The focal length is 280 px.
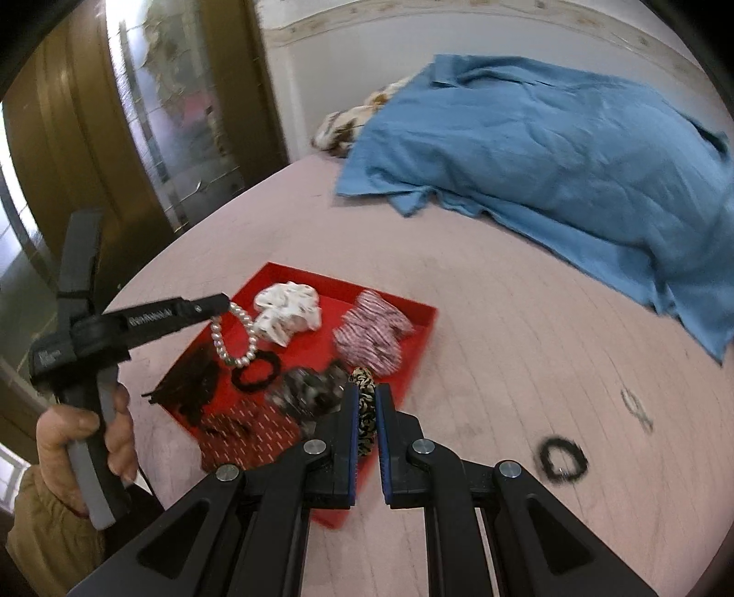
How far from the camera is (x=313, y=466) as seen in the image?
0.069m

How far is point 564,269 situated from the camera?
36.2 centimetres

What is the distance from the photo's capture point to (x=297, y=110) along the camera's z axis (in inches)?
37.00

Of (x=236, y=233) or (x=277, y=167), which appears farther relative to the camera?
(x=277, y=167)

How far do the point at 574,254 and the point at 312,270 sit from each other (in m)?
0.438

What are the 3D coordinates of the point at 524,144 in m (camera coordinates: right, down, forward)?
(0.285, -0.302, 0.366)

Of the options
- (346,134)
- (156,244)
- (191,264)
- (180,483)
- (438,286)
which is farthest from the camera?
(156,244)

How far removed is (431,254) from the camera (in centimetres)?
40.3

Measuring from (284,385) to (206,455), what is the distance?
3.65 inches

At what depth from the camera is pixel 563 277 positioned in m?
0.351

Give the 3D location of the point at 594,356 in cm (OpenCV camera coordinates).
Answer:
(28.9, 4.9, 25.8)

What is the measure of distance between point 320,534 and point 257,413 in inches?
4.55

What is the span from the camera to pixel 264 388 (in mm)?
266

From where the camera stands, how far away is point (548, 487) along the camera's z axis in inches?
7.09

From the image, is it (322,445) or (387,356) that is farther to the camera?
(387,356)

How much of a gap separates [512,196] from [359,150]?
1.124ft

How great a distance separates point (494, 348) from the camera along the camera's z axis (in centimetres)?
28.7
